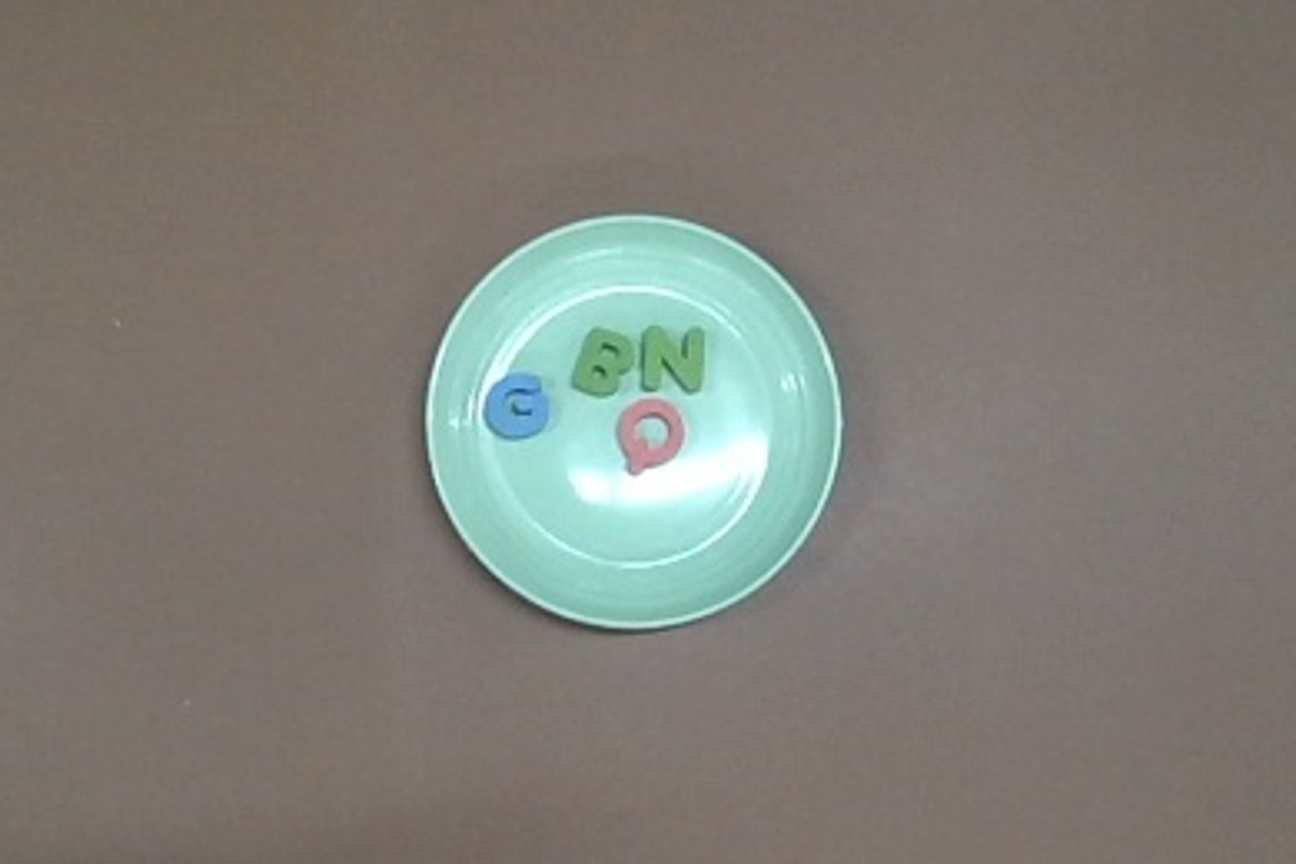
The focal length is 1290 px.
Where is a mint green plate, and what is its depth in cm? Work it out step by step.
Location: (633, 383)
Edge pixels: (427, 423), (839, 423)
Size in pixels = 839 - 427 = 412 px
Actual size ≈ 19.9 cm
Distance = focal length · actual size / size in pixels = 1290 · 19.9 / 412 = 62.3 cm
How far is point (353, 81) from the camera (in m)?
0.642
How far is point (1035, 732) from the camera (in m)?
0.637
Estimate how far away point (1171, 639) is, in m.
0.640
